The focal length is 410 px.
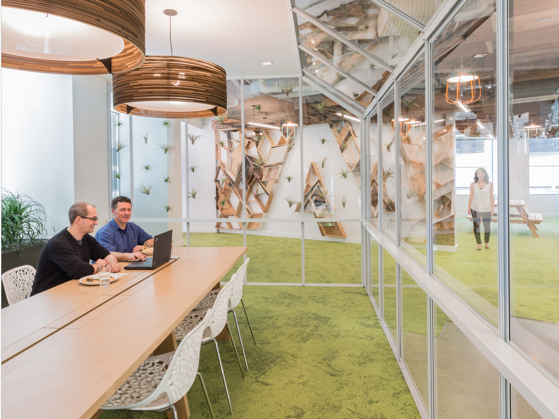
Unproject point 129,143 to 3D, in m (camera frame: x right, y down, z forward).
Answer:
(-2.16, -0.95, 5.92)

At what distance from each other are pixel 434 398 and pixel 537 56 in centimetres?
193

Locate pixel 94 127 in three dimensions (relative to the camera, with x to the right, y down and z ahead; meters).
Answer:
(-2.52, -1.12, 5.59)

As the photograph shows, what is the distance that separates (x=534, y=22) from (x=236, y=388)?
2.75 meters

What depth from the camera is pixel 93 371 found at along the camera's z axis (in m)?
1.61

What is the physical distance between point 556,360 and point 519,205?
51cm

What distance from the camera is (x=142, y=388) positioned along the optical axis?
2.16 metres

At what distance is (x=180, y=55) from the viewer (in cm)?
518

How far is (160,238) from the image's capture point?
342 centimetres

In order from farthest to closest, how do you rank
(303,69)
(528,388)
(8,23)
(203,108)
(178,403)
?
(303,69)
(203,108)
(178,403)
(8,23)
(528,388)

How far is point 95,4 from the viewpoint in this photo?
171 centimetres

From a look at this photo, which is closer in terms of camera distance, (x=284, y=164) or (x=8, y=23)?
(x=8, y=23)

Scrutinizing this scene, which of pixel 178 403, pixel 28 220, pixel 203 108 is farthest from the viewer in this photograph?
pixel 28 220

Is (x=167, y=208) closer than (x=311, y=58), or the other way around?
(x=311, y=58)

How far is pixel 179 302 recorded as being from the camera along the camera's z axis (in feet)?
8.07

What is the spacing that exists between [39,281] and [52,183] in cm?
241

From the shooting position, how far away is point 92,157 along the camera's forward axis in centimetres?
555

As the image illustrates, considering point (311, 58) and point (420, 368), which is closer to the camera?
point (420, 368)

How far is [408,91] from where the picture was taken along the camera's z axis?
3080 millimetres

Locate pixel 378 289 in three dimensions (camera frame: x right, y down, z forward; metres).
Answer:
(1.10, 0.90, 4.60)

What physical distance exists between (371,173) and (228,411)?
10.8 feet

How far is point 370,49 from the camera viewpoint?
3488mm

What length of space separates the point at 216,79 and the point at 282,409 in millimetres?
2418
